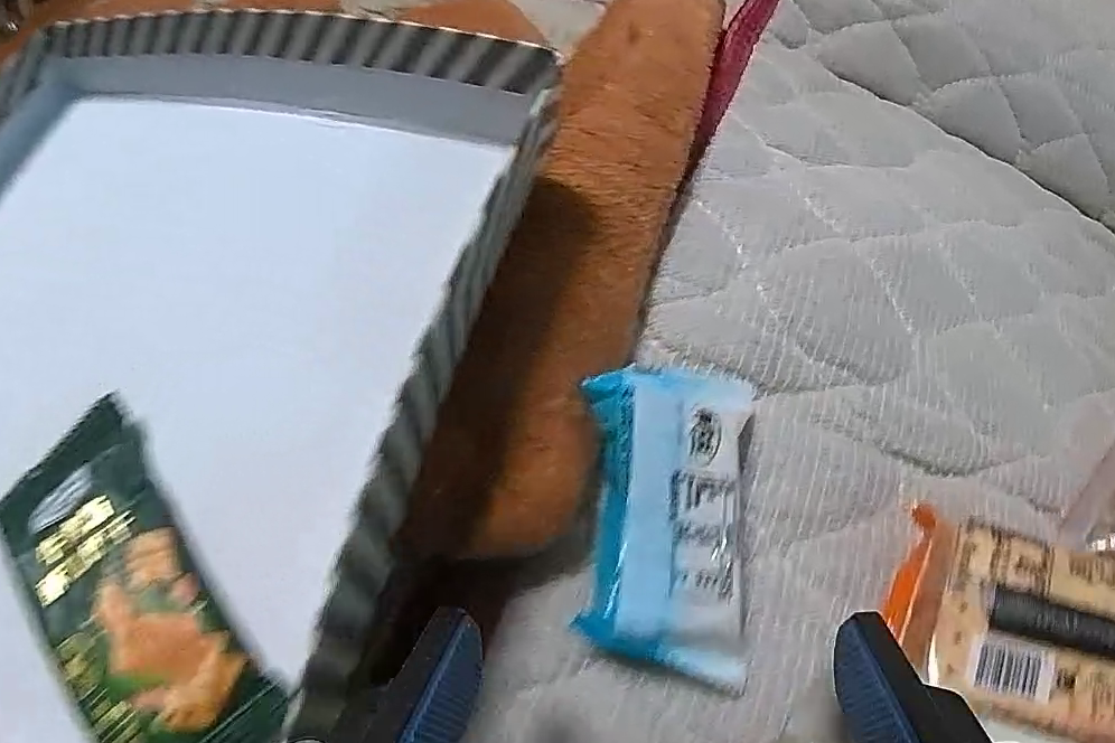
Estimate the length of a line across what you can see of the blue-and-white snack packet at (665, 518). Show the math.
Real span ≈ 7.9 cm
Endpoints: (658, 666), (674, 367)
Apparent span = √((674 − 658)² + (666 − 367)²) = 299 px
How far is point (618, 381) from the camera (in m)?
0.183
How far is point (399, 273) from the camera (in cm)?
16.7
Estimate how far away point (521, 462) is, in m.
0.165
